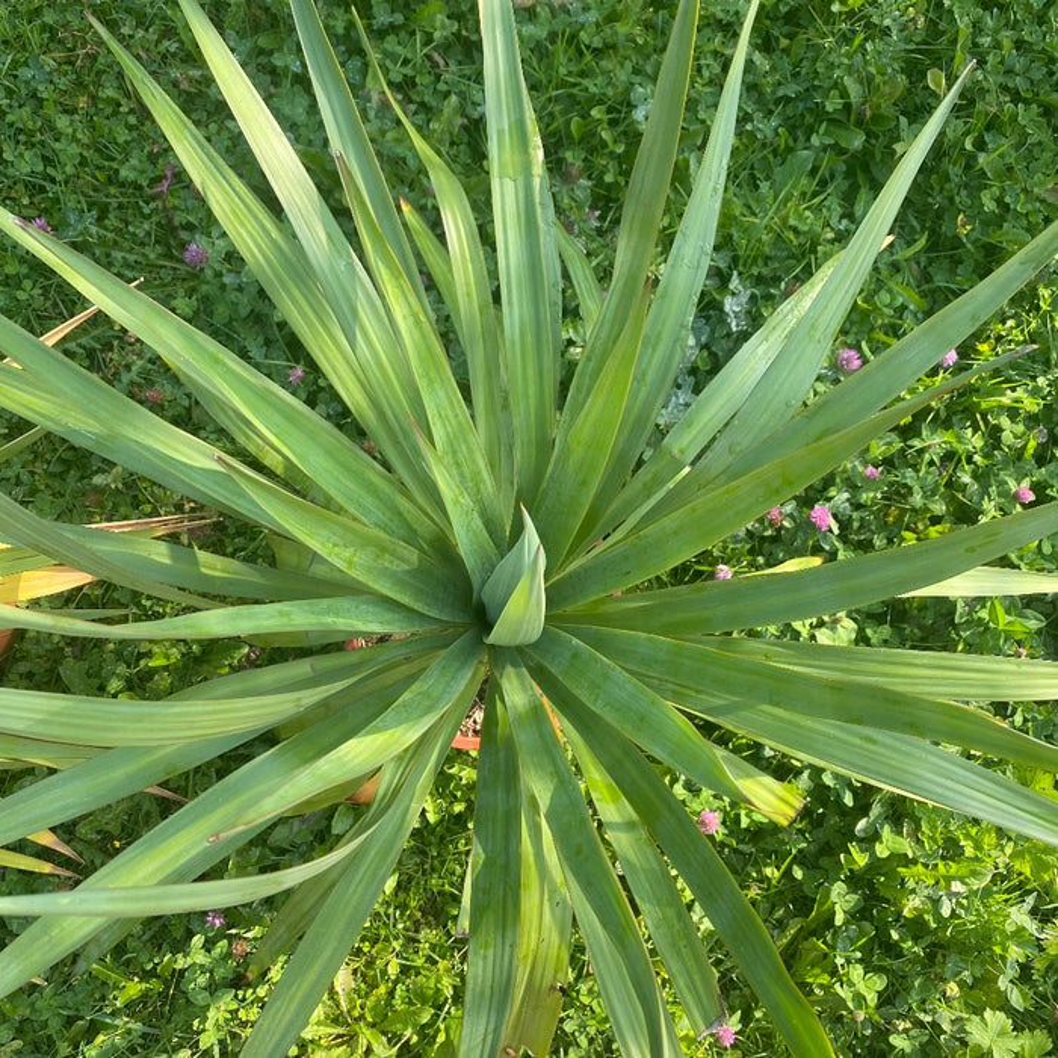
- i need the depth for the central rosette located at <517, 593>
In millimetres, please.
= 999
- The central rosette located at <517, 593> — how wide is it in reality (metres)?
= 0.045
